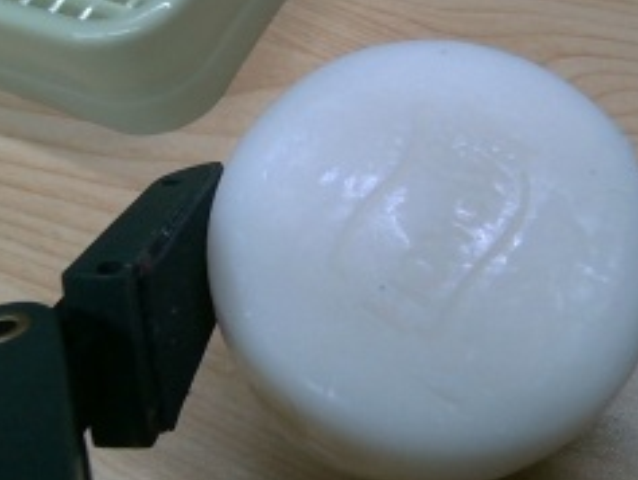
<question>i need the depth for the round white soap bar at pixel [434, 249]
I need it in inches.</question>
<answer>2.9 inches</answer>
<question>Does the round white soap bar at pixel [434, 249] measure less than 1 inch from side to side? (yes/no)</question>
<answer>no</answer>
